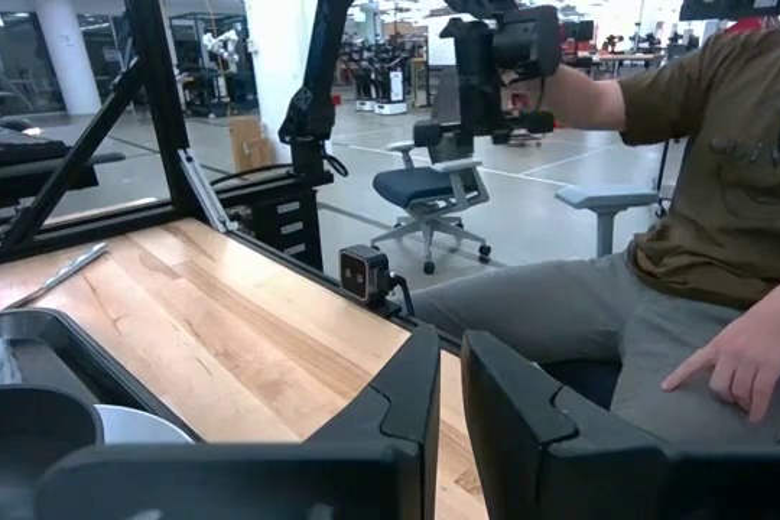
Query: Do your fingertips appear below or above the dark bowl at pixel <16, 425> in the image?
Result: above
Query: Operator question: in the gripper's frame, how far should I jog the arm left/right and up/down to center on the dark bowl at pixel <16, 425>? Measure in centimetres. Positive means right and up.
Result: -21.0, -10.2
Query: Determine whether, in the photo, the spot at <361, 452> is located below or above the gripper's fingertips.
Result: below
